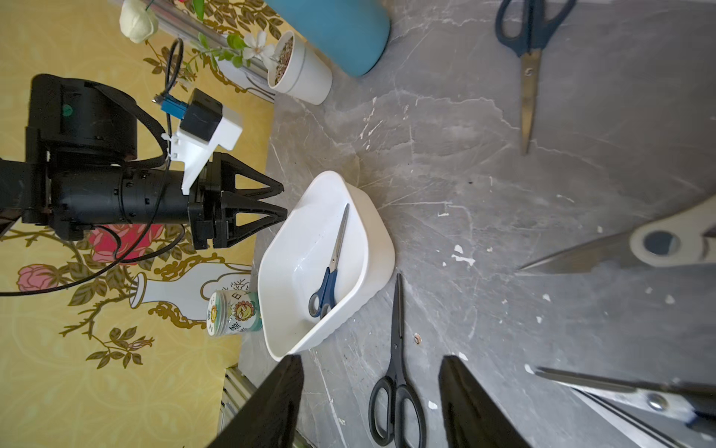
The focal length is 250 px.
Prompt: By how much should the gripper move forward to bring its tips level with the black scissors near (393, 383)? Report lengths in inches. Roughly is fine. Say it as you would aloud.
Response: five inches

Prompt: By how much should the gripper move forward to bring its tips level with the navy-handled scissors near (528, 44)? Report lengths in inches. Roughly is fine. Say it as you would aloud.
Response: nine inches

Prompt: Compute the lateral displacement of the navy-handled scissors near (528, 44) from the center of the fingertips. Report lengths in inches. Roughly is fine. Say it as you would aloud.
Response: right by six inches

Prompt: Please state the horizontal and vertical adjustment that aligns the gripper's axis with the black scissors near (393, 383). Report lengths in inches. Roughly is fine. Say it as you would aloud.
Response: right by one inch, down by seven inches

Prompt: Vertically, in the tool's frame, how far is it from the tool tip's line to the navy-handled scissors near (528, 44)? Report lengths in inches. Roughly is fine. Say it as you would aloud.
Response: up by five inches

